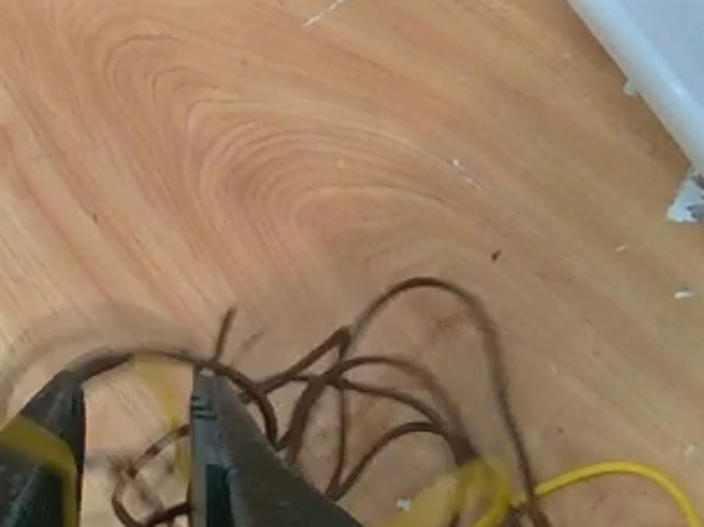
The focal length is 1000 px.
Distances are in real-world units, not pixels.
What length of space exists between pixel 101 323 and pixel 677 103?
0.132m

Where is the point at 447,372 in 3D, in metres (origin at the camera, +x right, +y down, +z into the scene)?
(0.019, 0.023, 0.216)

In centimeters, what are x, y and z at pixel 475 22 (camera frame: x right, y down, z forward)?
(2.8, -5.7, 24.3)

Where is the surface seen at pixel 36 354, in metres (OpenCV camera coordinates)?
(-0.077, 0.022, 0.234)

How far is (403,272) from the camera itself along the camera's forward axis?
8.88 inches

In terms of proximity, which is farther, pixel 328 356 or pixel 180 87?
pixel 180 87

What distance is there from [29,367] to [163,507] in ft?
0.161

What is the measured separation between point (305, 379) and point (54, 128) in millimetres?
97

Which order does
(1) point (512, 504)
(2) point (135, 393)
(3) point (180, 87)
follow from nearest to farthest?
(1) point (512, 504) → (2) point (135, 393) → (3) point (180, 87)

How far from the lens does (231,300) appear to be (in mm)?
230

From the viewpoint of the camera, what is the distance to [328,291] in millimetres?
226

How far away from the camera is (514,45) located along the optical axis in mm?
239

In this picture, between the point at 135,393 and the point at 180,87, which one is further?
the point at 180,87

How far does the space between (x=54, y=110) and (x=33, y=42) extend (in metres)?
0.024

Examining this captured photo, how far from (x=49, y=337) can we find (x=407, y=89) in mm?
104

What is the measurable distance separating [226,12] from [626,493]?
148 millimetres

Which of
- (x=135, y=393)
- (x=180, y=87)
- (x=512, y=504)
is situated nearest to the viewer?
(x=512, y=504)

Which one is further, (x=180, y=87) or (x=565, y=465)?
(x=180, y=87)

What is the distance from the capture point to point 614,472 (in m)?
0.205

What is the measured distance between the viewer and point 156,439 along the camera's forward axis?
0.727 ft

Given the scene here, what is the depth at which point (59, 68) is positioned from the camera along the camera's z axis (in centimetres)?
26.0

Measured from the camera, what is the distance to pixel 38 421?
0.117m

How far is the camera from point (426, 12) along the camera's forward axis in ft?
0.806
